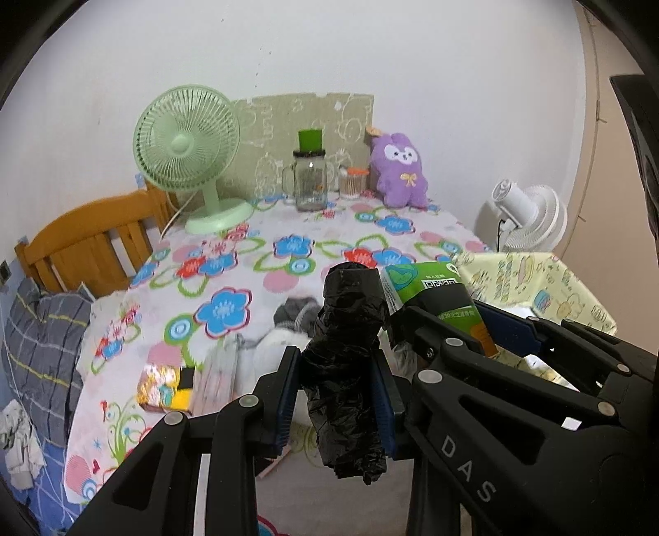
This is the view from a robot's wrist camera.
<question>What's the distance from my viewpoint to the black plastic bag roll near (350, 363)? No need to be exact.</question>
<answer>0.10 m.</answer>
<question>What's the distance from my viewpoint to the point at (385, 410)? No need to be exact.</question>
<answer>0.07 m.</answer>
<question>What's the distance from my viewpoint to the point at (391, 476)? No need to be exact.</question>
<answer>0.16 m.</answer>
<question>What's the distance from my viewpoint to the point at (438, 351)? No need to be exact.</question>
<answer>0.09 m.</answer>
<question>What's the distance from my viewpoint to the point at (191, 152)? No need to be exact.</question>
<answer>0.35 m.</answer>
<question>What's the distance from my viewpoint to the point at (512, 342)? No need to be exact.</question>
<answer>0.11 m.</answer>
